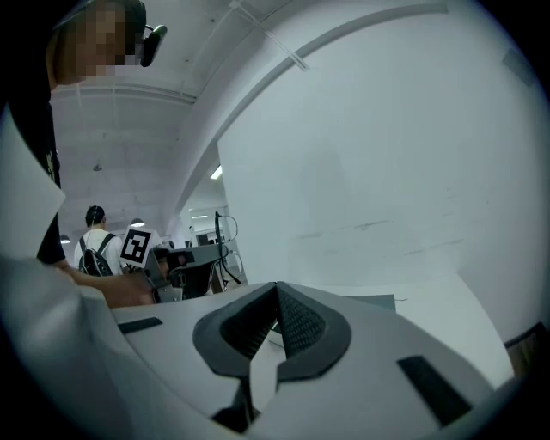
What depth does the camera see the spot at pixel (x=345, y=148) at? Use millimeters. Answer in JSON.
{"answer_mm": 496}
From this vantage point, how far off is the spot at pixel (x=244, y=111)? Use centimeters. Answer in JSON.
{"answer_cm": 87.1}
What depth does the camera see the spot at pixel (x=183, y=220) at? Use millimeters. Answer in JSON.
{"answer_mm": 3602}
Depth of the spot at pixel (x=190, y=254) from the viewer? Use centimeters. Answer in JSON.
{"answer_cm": 18.8}
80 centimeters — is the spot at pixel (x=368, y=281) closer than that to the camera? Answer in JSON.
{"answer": true}
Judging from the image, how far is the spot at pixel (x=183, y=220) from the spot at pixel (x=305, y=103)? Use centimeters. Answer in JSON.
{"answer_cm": 441.6}
